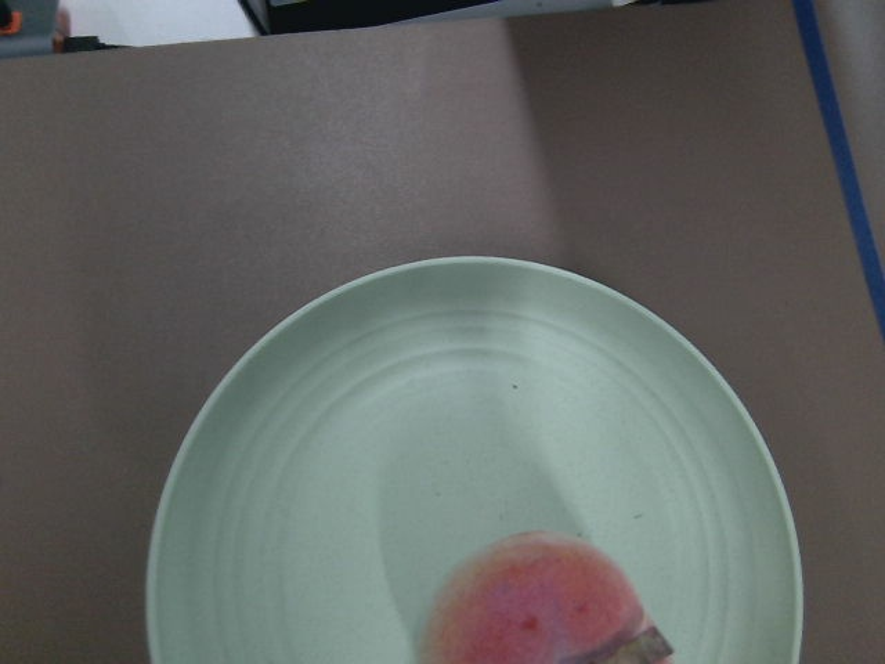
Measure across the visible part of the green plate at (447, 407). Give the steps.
True span ≈ 21.5 cm
Edges: (176, 460), (770, 460)
Apparent span = 770 - 176 = 594 px
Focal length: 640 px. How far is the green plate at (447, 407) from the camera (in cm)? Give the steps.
Depth = focal length × true span / apparent span = 640 × 21.5 / 594 = 23.2 cm
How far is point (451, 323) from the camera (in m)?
0.254
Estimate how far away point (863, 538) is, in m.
0.272
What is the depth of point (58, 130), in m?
0.260
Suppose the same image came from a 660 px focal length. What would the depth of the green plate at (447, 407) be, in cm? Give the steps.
Depth = focal length × true span / apparent span = 660 × 21.5 / 594 = 23.9 cm
